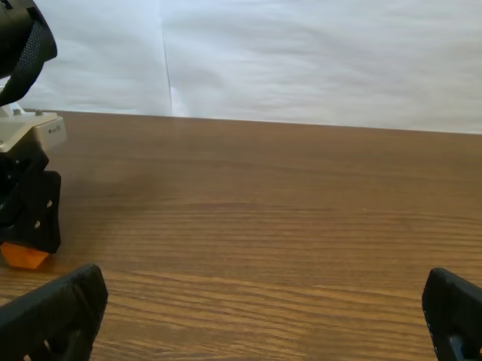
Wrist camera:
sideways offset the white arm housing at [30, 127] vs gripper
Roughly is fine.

left 20cm

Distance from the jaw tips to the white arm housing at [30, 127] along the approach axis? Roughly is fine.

about 19cm

